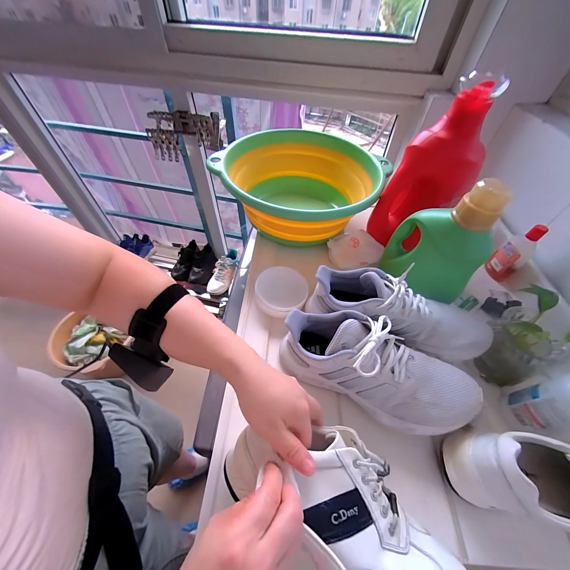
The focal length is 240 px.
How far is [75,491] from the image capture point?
251 millimetres

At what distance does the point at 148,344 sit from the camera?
0.268m

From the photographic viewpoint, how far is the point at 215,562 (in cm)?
17.6

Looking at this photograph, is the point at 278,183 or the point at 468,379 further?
the point at 278,183

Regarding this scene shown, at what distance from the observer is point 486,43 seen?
556 mm

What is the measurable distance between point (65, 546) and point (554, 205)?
104.2cm

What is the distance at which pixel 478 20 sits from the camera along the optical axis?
55.9 centimetres

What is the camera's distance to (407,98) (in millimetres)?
724

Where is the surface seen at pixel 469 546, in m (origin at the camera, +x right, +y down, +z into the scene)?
(0.216, 0.306, 0.283)

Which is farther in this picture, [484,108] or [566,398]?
[484,108]

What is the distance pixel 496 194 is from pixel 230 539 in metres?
0.454

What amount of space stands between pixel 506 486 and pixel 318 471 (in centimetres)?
20.4

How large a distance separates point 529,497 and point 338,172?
0.684 meters

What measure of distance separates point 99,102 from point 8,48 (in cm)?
69.1

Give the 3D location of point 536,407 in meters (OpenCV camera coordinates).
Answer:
(0.341, 0.166, 0.328)

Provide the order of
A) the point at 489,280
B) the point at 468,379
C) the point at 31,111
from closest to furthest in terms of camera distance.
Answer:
the point at 468,379 → the point at 489,280 → the point at 31,111

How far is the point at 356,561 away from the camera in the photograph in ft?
0.700

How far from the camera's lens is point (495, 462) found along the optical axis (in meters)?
0.265

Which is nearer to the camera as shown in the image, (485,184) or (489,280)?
(485,184)

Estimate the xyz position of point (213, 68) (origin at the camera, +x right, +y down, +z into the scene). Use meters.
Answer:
(-0.222, -0.670, 0.748)

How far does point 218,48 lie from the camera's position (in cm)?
71.3

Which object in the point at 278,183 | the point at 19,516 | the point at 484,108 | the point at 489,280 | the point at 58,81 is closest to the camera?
the point at 19,516

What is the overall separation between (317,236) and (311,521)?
0.456 metres
